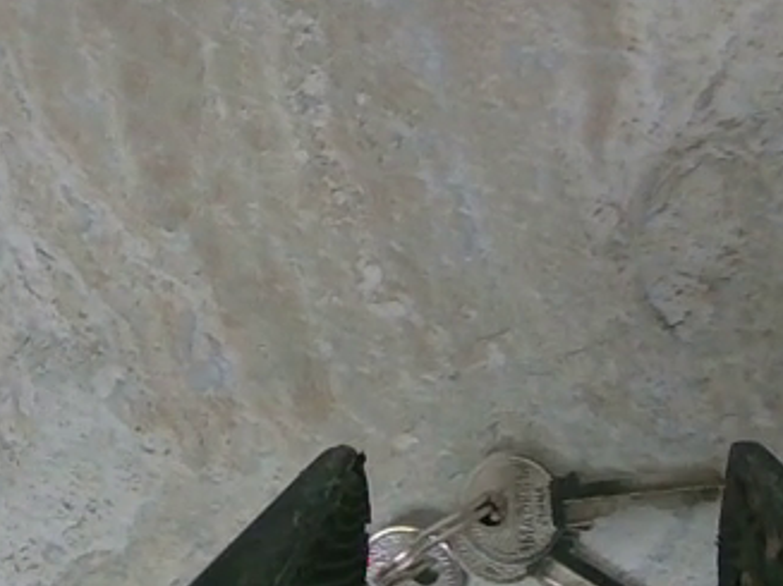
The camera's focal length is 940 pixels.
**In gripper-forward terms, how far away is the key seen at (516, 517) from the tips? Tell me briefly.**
About 33 mm along the axis.

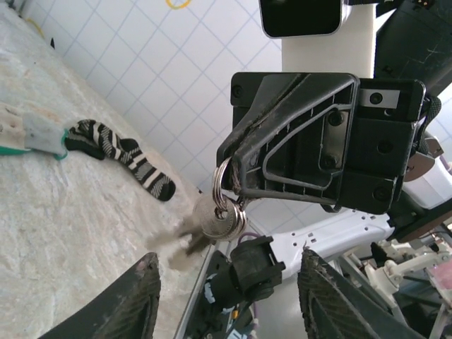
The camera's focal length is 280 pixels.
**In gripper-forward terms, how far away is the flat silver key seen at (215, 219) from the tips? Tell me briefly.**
About 7 mm along the axis.

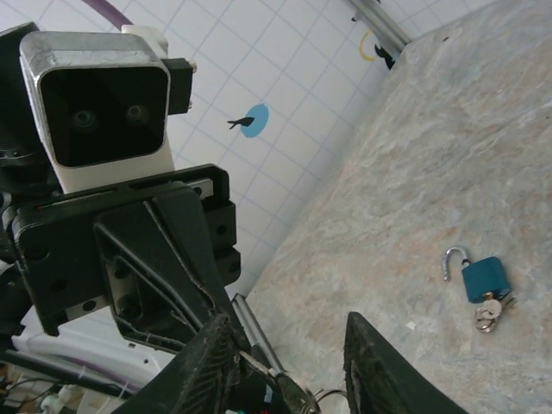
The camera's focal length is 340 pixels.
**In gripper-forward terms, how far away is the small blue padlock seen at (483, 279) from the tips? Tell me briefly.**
About 185 mm along the axis.

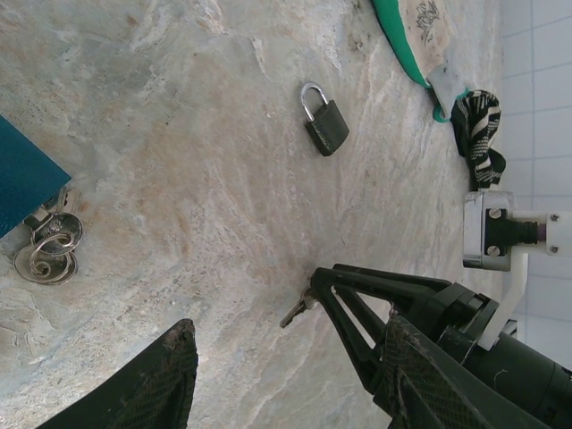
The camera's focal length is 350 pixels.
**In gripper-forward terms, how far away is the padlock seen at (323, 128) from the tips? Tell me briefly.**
About 180 mm along the axis.

